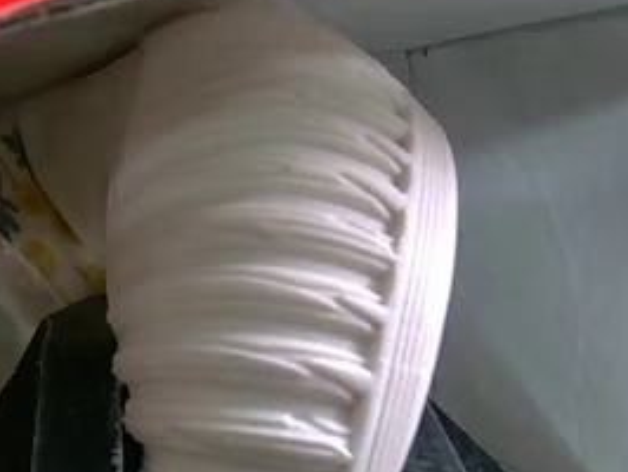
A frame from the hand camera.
Input: how far the shoes near (277,378) from the spot at (411,166)
Output: 0.017 m
Input: what is distance of the spot at (116,362) to the camera
Output: 0.068 m
Input: How far does the shoes near (277,378) lie from the point of view of this shot?
Output: 0.061 m
Input: At what distance from the camera does the spot at (208,145) appear?
Output: 0.066 m
Input: What distance is the spot at (241,168) from the camera at?
Output: 0.065 m
